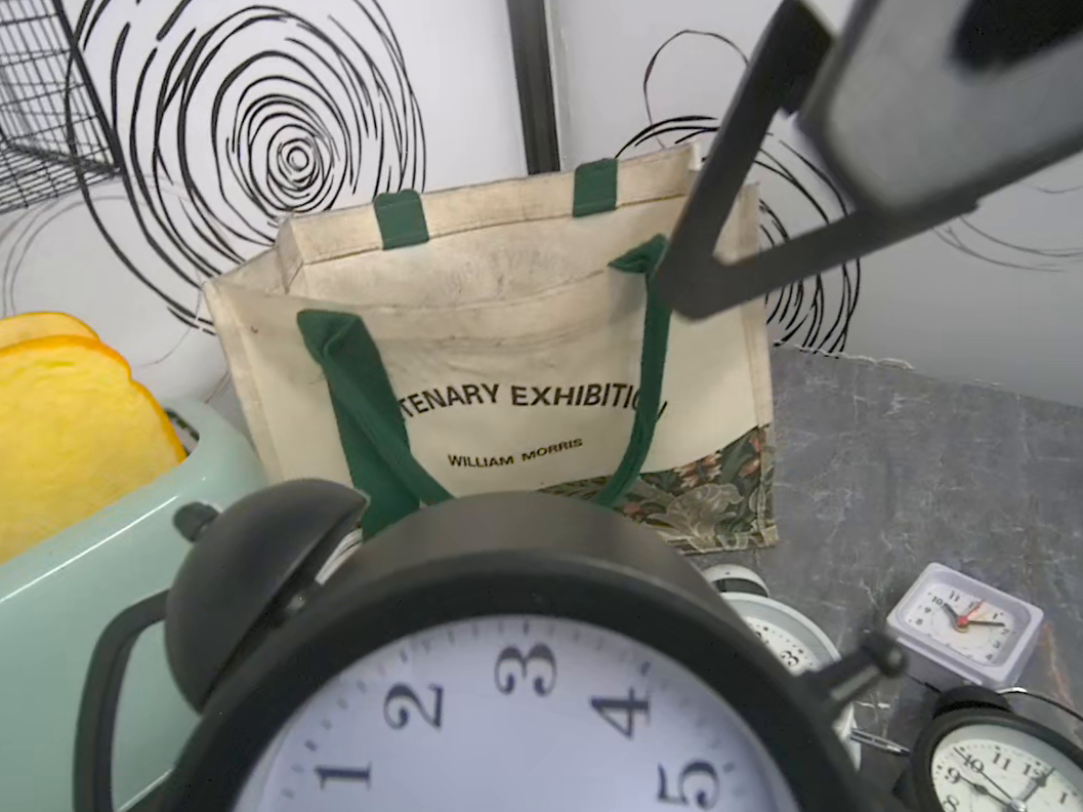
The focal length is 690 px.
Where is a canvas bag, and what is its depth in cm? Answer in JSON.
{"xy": [454, 340], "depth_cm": 34.8}
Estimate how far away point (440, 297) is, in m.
0.56
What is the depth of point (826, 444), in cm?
56.0
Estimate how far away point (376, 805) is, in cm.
7.3
